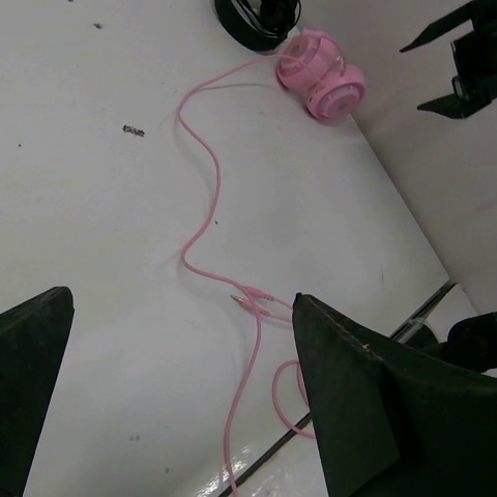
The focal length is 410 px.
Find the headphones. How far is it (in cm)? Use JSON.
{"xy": [331, 85], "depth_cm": 67.5}
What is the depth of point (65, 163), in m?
0.420
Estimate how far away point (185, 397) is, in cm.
38.6
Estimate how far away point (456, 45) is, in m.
0.522
